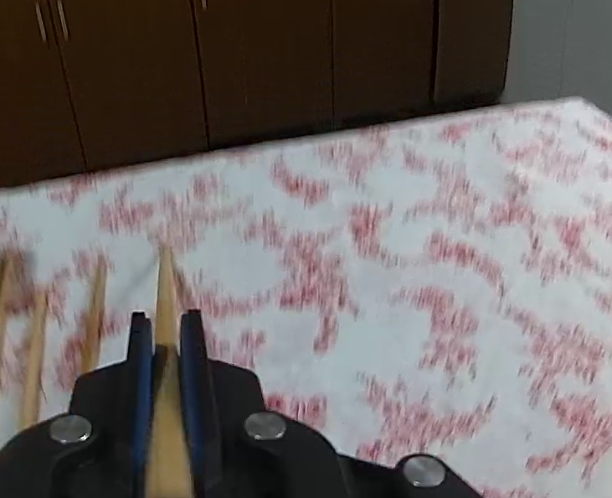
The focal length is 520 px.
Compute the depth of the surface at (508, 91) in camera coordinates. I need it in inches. 72.0 inches.
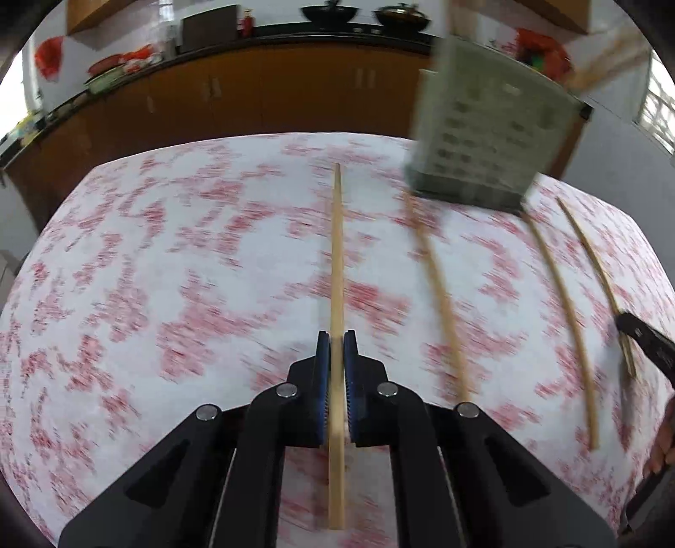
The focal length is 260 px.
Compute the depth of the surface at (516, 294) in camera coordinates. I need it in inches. 6.0 inches.
